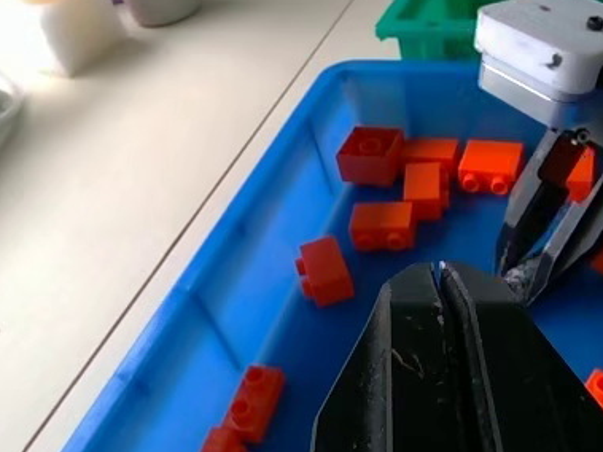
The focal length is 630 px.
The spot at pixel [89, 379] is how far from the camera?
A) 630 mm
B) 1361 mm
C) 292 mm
C)

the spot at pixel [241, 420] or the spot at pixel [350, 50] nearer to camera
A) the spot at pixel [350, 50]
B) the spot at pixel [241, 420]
B)

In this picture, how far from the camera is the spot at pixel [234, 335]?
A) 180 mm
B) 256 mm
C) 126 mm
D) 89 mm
B)

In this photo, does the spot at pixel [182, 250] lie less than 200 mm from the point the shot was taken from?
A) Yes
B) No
B)

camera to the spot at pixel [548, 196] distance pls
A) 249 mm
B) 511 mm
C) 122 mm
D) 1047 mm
A)

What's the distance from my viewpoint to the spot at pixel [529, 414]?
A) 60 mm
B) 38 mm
A)

